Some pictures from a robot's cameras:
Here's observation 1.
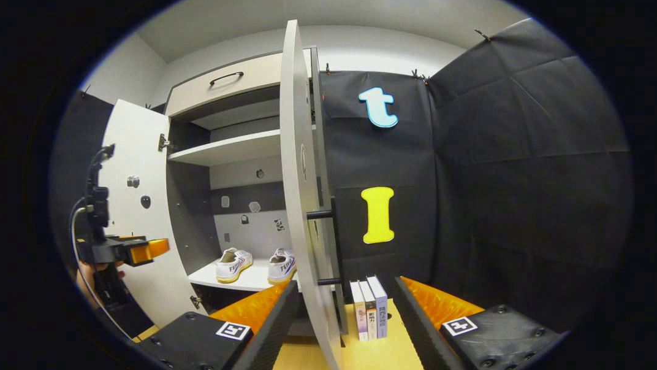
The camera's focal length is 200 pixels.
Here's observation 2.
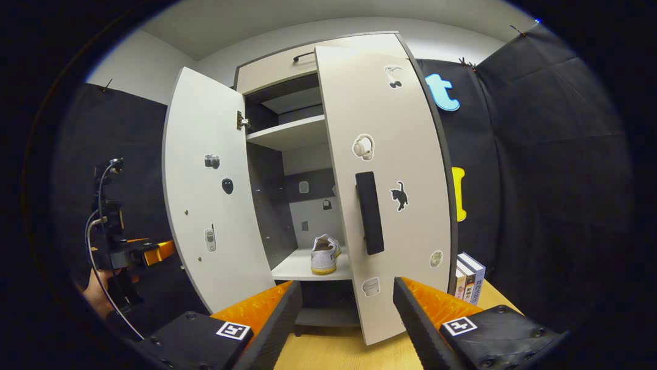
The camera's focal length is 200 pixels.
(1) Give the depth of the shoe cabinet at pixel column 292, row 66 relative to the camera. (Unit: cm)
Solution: 47.4 cm
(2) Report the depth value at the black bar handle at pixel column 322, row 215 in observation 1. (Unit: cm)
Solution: 22.3 cm
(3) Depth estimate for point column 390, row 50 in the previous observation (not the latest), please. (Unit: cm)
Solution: 104.2 cm
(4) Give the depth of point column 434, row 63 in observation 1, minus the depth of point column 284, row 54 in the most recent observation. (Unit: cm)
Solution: 55.8 cm
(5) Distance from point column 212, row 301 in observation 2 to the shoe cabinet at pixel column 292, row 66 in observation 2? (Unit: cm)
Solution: 67.6 cm
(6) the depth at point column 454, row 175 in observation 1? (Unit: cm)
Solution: 85.2 cm
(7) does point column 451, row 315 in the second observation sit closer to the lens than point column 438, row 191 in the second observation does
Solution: yep
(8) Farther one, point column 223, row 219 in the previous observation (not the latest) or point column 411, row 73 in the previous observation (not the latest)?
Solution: point column 411, row 73 in the previous observation (not the latest)
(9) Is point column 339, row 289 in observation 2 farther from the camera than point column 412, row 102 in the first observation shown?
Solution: nope
